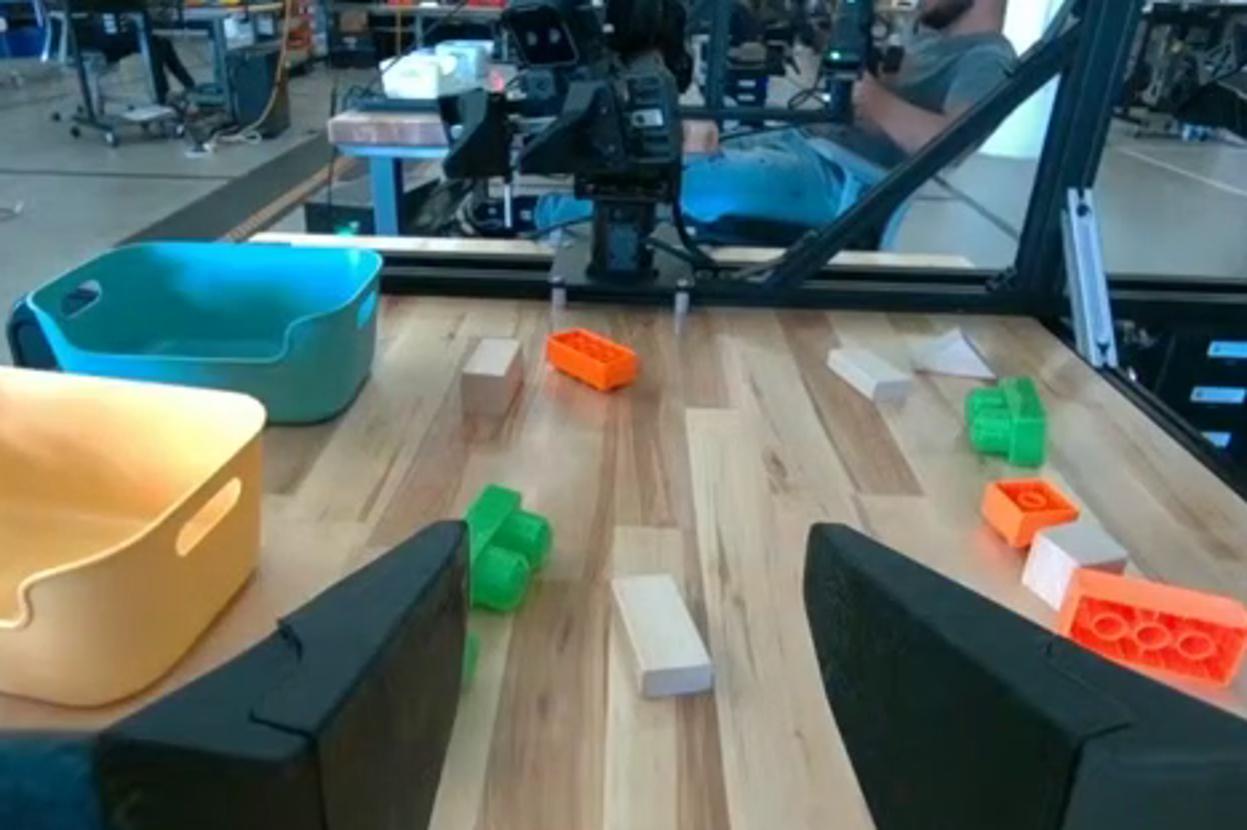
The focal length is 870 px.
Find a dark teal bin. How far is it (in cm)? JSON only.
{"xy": [244, 318], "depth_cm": 65.7}
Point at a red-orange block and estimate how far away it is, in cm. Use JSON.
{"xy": [1029, 505], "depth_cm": 44.2}
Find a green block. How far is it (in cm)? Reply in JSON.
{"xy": [1005, 409], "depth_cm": 53.3}
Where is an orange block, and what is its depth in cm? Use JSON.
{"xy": [1160, 625], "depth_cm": 36.1}
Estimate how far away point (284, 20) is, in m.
4.216
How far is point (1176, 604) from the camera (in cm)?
35.9
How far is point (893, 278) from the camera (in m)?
0.783
